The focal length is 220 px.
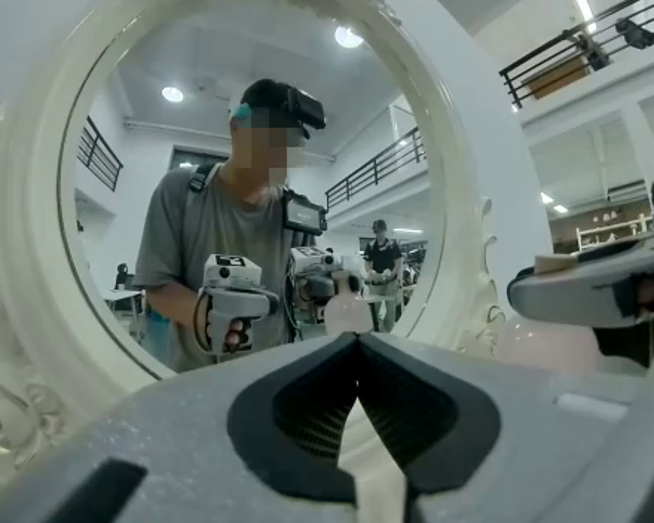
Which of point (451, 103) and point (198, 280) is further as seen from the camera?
point (198, 280)

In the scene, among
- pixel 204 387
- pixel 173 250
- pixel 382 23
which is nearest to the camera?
pixel 204 387

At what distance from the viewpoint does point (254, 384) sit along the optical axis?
0.233 feet

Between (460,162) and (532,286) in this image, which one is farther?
(460,162)

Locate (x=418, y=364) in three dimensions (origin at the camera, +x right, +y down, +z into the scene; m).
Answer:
(0.033, 0.040, 0.078)

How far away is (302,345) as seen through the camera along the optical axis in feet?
0.342

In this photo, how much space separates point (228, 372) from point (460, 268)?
0.896 ft

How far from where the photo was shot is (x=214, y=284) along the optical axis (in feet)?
0.918

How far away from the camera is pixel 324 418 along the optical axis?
0.088 meters

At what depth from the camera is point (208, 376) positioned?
74 millimetres

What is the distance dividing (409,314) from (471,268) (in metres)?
0.105

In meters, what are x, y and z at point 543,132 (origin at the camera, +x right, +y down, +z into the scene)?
(2.768, -1.576, 1.784)

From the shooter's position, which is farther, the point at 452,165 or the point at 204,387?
the point at 452,165

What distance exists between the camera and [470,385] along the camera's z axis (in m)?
0.059

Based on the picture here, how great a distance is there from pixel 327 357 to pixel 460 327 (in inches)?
8.53

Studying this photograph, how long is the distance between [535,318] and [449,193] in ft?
0.780

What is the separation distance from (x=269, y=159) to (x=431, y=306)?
1.417ft

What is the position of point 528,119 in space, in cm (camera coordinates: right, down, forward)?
(260.8, -178.5, 184.5)

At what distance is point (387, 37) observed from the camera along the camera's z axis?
25.9 centimetres

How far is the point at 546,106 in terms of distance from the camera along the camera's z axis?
157.9 centimetres

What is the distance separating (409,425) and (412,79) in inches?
17.32

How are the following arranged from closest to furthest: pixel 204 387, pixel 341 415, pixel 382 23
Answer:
pixel 204 387
pixel 341 415
pixel 382 23

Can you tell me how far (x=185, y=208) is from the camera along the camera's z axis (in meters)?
0.471
